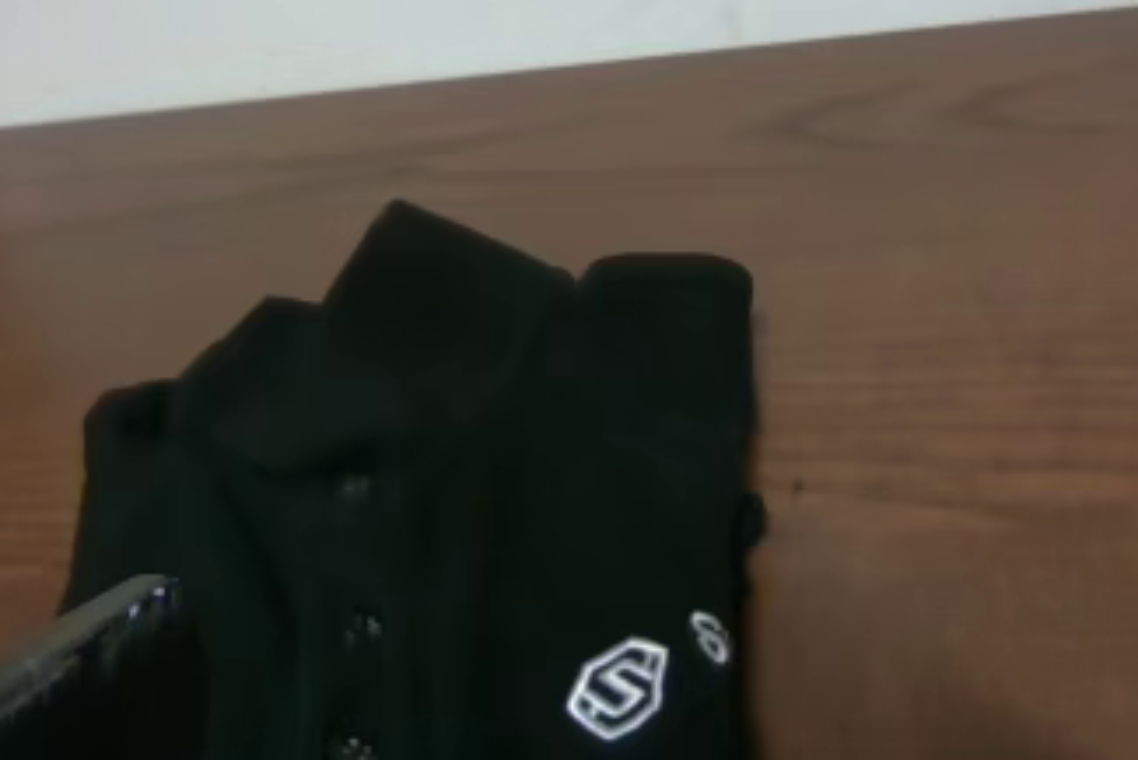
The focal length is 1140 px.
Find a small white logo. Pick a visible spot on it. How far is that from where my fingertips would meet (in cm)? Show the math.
Where the fingertips would meet: at (710, 630), depth ≈ 9.5 cm
Small white logo: at (618, 684), depth ≈ 24.3 cm
Ahead = object depth - fingertip depth = 24.3 - 9.5 = 14.8 cm
Right of the fingertips ≈ -2.1 cm
Down from the fingertips ≈ 6.4 cm
Total distance = sqrt(ahead^2 + right^2 + down^2) = sqrt(14.8^2 + (-2.1)^2 + 6.4^2) = 16.3 cm
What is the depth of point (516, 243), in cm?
48.0
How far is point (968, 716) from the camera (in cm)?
26.7
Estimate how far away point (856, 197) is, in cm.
47.4
